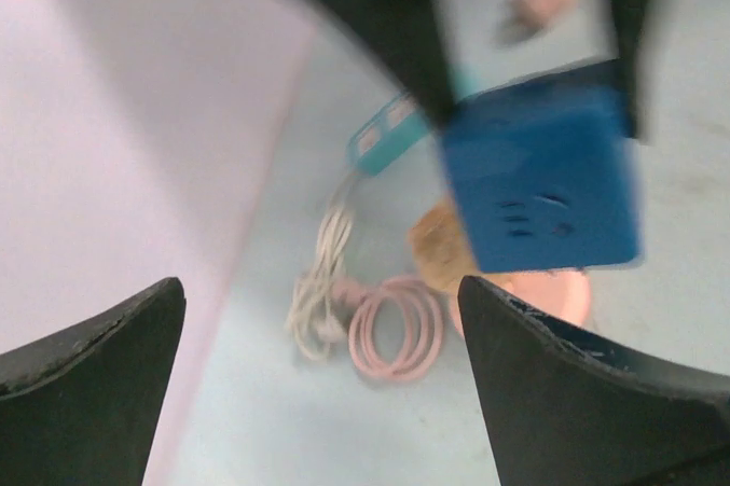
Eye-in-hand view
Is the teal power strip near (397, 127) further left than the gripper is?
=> no
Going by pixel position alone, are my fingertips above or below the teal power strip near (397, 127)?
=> below
